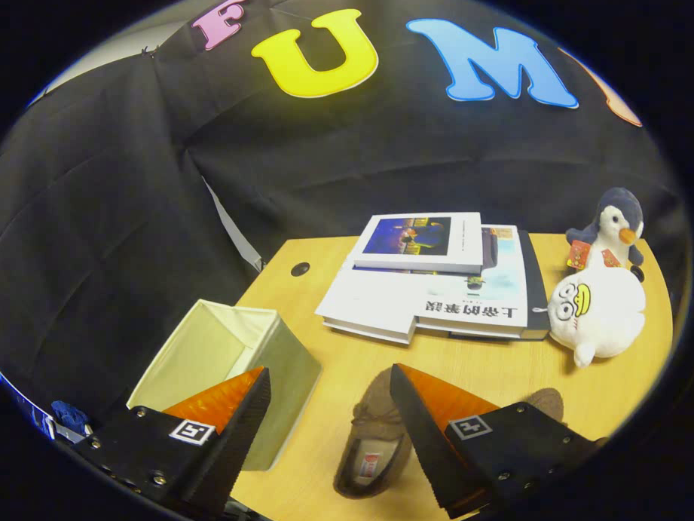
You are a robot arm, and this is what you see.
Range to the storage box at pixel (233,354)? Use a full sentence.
From the lens, the storage box at pixel (233,354) is about 0.437 meters away.
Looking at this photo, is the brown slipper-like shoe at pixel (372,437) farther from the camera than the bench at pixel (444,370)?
No
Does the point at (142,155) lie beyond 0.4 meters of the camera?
Yes
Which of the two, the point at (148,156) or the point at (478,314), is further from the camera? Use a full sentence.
Of the two, the point at (148,156) and the point at (478,314), the farther is the point at (148,156).
